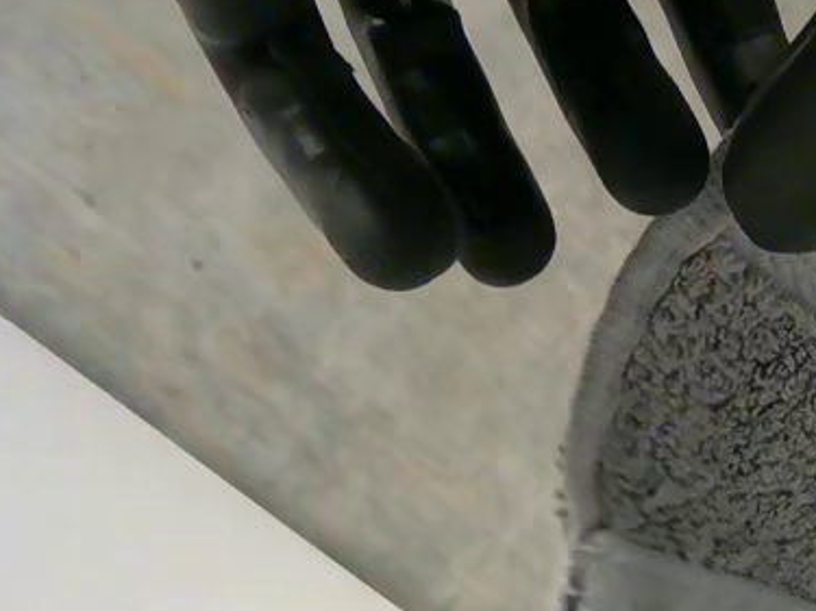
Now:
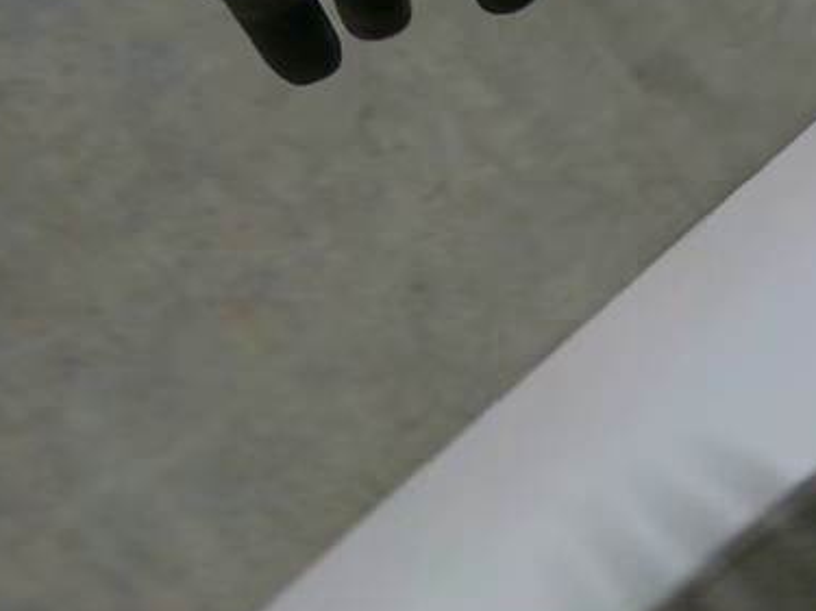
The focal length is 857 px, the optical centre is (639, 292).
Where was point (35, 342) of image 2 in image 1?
[469, 413]
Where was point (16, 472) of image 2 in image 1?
[471, 509]
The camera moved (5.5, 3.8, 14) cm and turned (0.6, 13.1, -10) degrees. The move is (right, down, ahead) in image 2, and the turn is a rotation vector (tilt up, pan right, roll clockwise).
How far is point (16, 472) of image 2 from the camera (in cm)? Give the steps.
Match in image 1: (471, 509)
Lens distortion: too large to triangulate
Depth ≈ 52.4 cm
